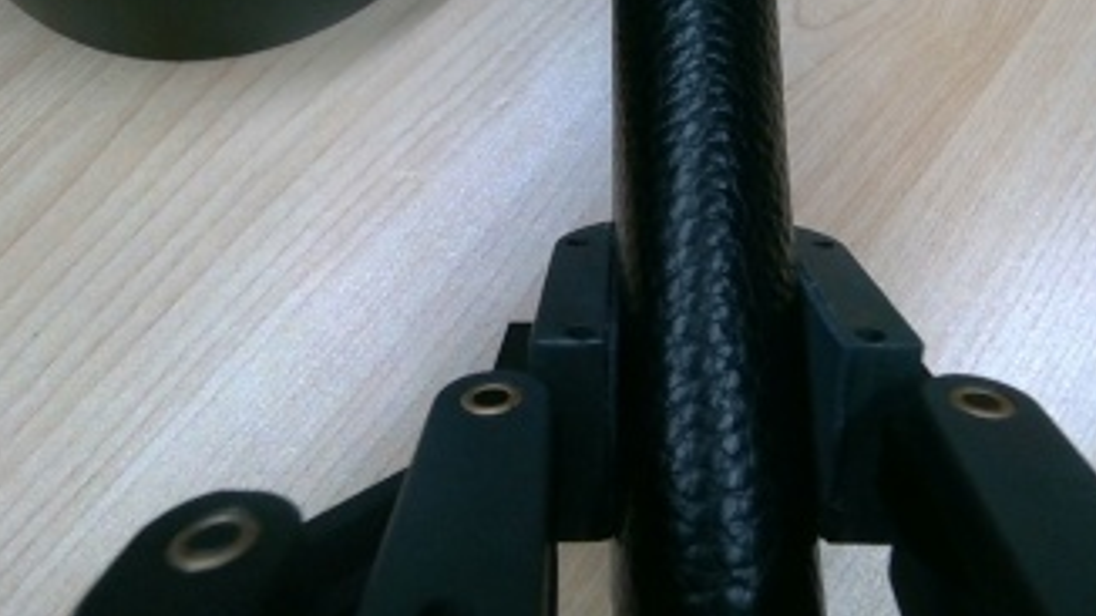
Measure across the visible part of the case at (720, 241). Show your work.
Real size ~ 2.1 cm
Edges: (618, 243), (790, 241)
Apparent size = sqrt((790 - 618)**2 + (243 - 241)**2) = 172 px
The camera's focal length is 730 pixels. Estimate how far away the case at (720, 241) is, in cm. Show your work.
Depth = focal length * real size / apparent size = 730 * 2.1 / 172 = 8.9 cm
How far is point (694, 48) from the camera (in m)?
0.093
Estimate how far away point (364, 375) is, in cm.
16.4
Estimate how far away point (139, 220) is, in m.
0.176
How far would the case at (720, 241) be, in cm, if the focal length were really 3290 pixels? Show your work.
Depth = focal length * real size / apparent size = 3290 * 2.1 / 172 = 40.2 cm
